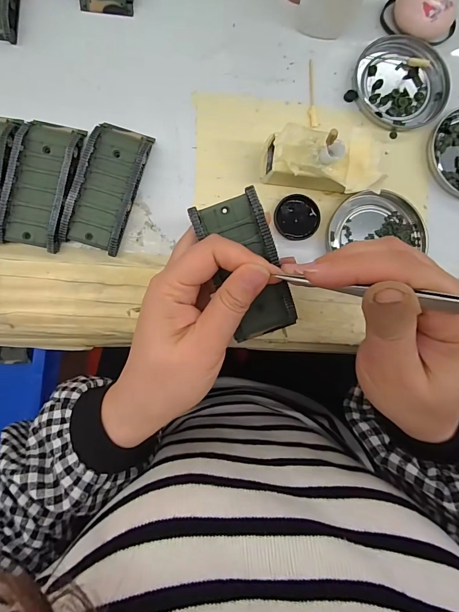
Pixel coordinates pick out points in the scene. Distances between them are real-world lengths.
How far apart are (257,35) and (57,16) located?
6.57 inches

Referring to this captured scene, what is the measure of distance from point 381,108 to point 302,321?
191 millimetres

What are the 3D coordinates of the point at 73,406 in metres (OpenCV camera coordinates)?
(-0.104, 0.064, 0.232)

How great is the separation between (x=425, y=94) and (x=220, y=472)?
33.2 centimetres

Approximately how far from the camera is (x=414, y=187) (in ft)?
0.94

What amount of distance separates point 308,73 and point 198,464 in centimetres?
30.5

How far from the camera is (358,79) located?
0.27m

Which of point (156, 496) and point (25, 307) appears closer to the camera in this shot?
point (156, 496)

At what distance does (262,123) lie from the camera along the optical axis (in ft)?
0.86

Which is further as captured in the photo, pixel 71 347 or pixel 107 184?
pixel 71 347

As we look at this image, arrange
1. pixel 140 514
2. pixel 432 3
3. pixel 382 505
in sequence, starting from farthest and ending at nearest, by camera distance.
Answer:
1. pixel 432 3
2. pixel 382 505
3. pixel 140 514

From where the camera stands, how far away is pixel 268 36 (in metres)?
0.26

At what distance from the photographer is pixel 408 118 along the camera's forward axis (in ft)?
0.91

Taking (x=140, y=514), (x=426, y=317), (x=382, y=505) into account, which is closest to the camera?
(x=426, y=317)

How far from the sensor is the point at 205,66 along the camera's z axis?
9.92 inches

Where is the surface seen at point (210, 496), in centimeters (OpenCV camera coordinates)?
(-1.2, 10.1, 20.6)

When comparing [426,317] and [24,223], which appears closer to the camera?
[426,317]

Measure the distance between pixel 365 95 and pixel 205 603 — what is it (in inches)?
13.60

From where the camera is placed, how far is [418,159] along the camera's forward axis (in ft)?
0.93

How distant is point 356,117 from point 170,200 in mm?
172

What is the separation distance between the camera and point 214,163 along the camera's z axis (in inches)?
10.22

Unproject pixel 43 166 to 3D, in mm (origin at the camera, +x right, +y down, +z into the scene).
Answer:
(-140, -105, 232)

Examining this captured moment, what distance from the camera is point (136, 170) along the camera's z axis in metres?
0.23
